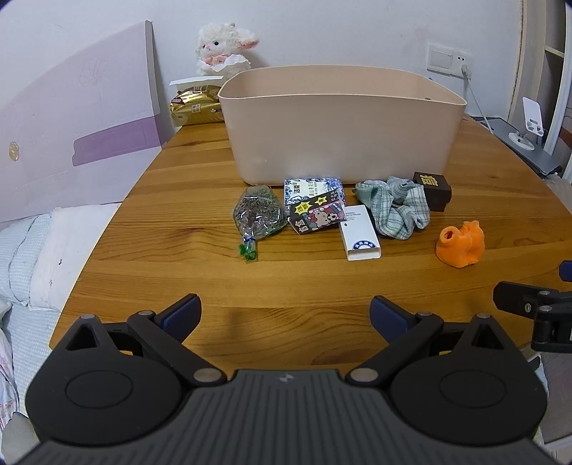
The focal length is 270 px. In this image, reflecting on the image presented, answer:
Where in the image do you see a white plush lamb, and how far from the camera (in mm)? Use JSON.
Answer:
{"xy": [222, 48], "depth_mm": 505}

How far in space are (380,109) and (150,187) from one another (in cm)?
32.5

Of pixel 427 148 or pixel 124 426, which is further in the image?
pixel 427 148

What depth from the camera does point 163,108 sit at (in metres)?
0.67

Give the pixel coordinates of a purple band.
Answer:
(117,141)

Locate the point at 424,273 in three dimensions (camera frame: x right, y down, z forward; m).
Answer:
(0.125, 0.036, 0.219)

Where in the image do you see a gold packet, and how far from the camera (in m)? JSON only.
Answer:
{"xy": [195, 108], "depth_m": 0.497}

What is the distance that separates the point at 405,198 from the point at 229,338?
21.0 centimetres

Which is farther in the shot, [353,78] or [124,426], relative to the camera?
[353,78]

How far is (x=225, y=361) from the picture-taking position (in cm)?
17.5

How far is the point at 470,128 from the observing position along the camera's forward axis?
19.00 inches

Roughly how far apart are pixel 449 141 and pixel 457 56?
606mm

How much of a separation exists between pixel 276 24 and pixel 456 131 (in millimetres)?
562

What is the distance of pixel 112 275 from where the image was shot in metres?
0.24

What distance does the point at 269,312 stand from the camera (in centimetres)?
20.5

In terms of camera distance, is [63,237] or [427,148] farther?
[63,237]

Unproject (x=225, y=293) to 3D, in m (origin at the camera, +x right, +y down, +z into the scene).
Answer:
(-0.053, 0.051, 0.219)

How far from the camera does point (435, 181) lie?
26.8cm

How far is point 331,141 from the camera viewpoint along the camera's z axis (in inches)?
10.98

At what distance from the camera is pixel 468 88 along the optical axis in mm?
625
